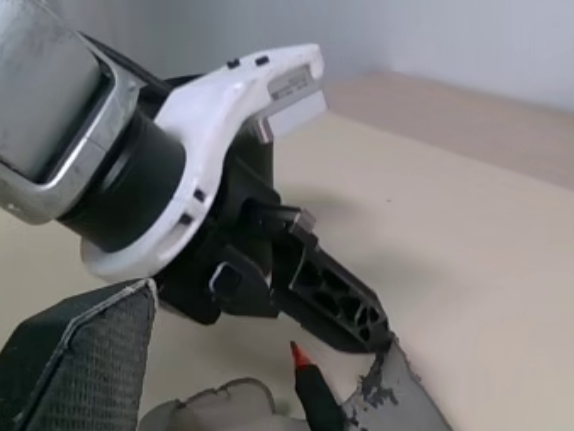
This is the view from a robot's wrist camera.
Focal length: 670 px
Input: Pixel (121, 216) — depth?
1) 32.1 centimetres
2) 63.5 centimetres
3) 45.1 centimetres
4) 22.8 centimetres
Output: 4)
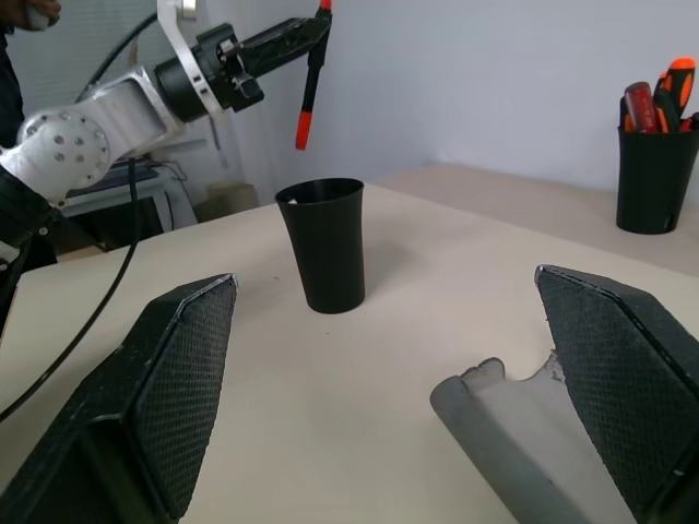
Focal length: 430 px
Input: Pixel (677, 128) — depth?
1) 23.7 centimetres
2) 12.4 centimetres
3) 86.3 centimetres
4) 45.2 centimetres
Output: 4)
